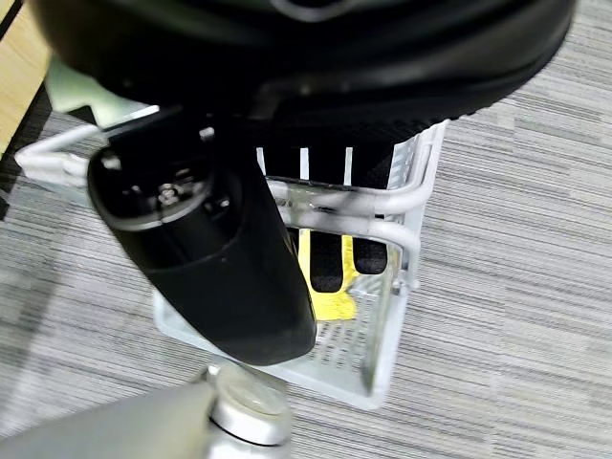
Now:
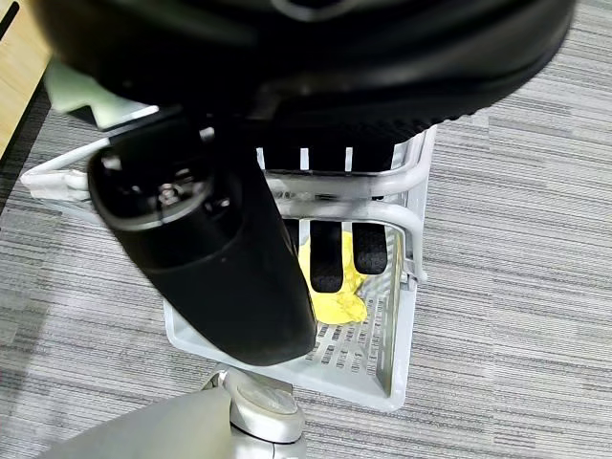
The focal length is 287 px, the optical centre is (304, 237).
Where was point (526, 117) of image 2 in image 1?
[554, 120]
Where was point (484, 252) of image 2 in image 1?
[500, 260]
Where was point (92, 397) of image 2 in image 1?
[93, 380]
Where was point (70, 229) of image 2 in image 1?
[79, 210]
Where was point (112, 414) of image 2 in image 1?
[110, 397]
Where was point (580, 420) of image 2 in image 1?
[582, 436]
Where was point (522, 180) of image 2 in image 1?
[545, 186]
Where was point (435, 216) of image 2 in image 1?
[452, 219]
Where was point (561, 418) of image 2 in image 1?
[563, 433]
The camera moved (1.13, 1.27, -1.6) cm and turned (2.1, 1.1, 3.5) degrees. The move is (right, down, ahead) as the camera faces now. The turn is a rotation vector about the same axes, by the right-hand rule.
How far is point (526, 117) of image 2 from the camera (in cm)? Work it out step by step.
Match in image 1: (554, 120)
Lens distortion: small
With the camera's turn undone = (554, 120) rotated by (-2.1, -1.1, -3.5) degrees = (534, 120)
Shift in x = 534 - 526 = 8 px, too small to triangulate
Depth: about 78.0 cm
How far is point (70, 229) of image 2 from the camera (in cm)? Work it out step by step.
Match in image 1: (79, 210)
Lens distortion: small
With the camera's turn undone = (79, 210) rotated by (-2.1, -1.1, -3.5) degrees = (69, 234)
Shift in y = 234 - 229 = 5 px, too small to triangulate
Depth: about 66.0 cm
